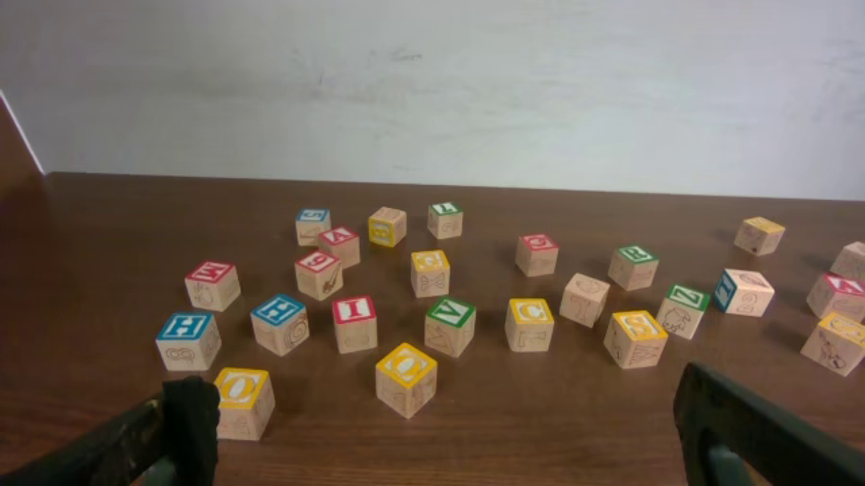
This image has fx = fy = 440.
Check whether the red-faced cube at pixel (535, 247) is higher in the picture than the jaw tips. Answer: Yes.
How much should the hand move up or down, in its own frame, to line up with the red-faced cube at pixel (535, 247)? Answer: Down by 123 millimeters.
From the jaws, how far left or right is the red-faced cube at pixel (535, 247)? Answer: Right by 102 millimeters.
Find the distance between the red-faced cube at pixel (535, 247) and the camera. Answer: 435 millimeters.
